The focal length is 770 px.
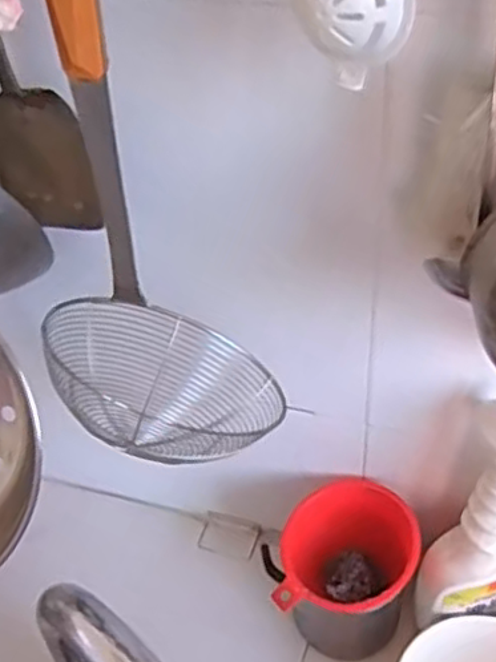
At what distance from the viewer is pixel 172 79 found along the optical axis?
435 millimetres

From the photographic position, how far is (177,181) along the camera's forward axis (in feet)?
1.540

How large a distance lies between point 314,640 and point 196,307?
0.974ft

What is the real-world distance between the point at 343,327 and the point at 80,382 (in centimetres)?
17.5

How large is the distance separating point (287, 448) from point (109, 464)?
167 mm

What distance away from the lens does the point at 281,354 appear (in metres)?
0.547

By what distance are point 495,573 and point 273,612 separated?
0.744 feet

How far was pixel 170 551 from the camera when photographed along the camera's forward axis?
0.717m

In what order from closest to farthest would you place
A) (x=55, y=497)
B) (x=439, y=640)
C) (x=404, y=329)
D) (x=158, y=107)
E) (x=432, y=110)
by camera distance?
1. (x=432, y=110)
2. (x=158, y=107)
3. (x=404, y=329)
4. (x=439, y=640)
5. (x=55, y=497)

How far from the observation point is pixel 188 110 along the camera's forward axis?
44.4cm

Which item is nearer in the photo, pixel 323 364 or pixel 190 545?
pixel 323 364

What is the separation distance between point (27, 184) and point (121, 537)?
373mm

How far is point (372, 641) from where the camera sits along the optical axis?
60.7 cm

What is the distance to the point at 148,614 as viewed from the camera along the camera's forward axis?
0.705 m

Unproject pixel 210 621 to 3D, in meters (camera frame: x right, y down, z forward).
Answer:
(-0.034, 0.267, 0.698)

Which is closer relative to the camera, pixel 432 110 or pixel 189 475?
pixel 432 110

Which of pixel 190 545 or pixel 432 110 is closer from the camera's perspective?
pixel 432 110

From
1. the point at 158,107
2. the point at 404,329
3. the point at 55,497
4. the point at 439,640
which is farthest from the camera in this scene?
the point at 55,497

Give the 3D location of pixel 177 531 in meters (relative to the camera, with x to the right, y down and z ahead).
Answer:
(-0.066, 0.189, 0.721)

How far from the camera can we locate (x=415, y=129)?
40.7 centimetres

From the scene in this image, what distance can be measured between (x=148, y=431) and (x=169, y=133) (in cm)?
18.3

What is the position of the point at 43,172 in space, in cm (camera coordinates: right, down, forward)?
(-12.1, -9.4, 46.3)

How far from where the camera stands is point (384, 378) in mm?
533
